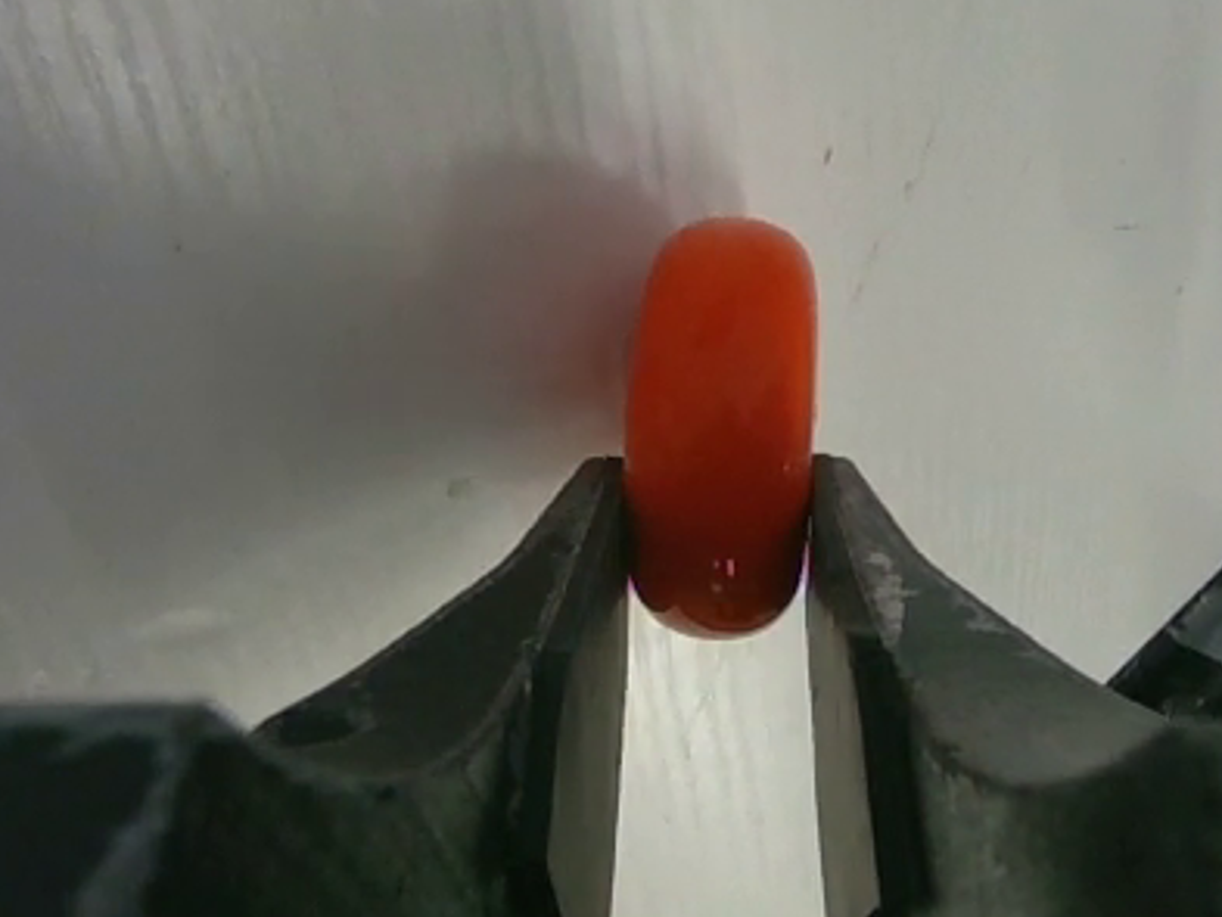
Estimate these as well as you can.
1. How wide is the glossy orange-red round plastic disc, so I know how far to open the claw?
approximately 1.9 cm
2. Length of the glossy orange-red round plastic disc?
approximately 4.5 cm
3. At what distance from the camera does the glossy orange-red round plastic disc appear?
approximately 12.3 cm
